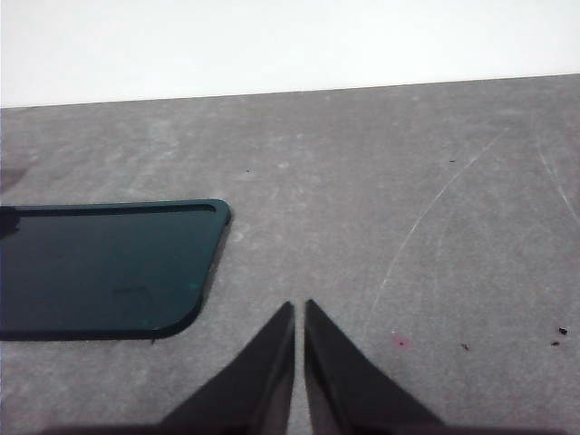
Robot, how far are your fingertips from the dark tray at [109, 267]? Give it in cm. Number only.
25.4
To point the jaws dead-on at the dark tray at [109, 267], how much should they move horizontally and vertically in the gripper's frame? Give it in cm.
left: 15.1, then down: 8.5
